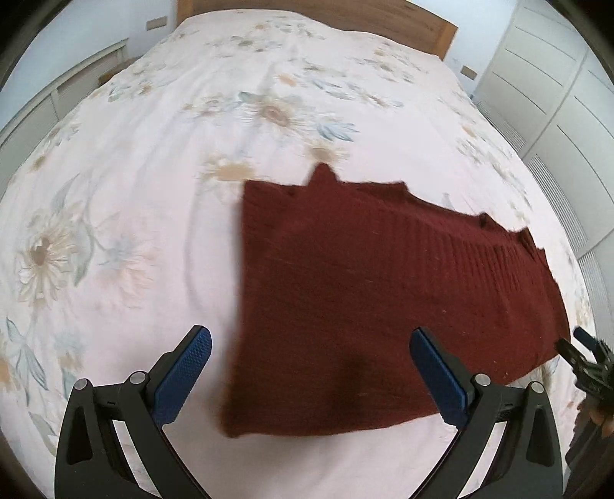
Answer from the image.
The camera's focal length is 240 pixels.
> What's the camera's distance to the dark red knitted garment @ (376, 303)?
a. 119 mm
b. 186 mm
b
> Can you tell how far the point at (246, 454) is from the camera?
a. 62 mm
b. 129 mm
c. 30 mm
b
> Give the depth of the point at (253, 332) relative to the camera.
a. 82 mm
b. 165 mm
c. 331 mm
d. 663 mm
b
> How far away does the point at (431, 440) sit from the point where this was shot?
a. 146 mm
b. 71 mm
a
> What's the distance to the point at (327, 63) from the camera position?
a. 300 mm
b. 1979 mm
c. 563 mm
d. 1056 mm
c
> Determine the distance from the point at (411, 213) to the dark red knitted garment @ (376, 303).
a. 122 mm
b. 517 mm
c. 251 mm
a
